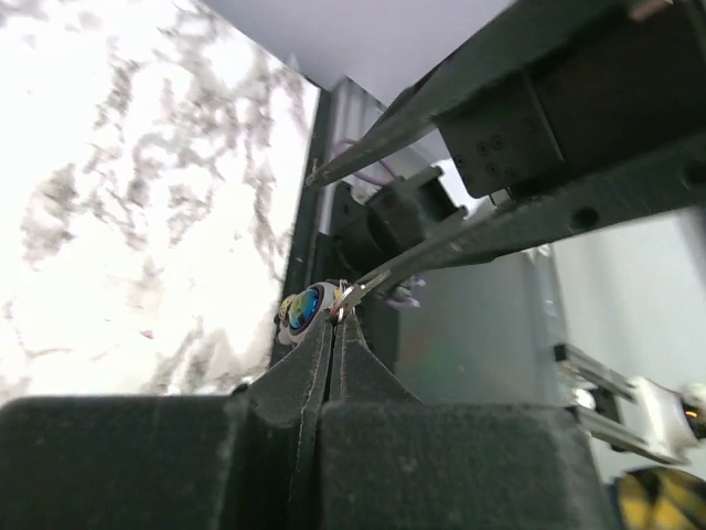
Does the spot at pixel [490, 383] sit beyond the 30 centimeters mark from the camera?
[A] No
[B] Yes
[B]
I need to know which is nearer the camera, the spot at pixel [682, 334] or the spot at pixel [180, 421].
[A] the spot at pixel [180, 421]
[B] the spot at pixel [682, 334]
[A]
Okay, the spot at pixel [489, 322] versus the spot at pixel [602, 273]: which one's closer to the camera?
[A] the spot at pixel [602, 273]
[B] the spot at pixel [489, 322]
[B]
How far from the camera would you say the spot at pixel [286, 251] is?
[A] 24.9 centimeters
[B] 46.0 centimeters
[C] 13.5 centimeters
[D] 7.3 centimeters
[B]
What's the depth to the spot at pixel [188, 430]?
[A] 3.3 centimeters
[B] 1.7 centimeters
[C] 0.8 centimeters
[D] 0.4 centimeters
[A]
